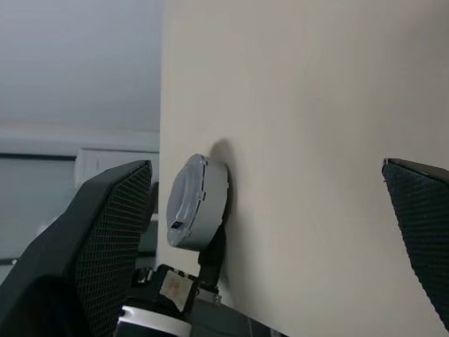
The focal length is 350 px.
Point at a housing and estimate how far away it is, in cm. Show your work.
Position in the image: (195, 200)
Opposite edges: (185, 249), (208, 158)
Size in pixels = √((208 − 185)² + (249 − 158)²) = 94 px
Real size ≈ 8.8 cm
Distance = focal length × real size ÷ size in pixels = 350 × 8.8 ÷ 94 = 32.8 cm
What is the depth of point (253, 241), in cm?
28.7
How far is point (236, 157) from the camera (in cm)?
32.9
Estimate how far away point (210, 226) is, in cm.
32.3
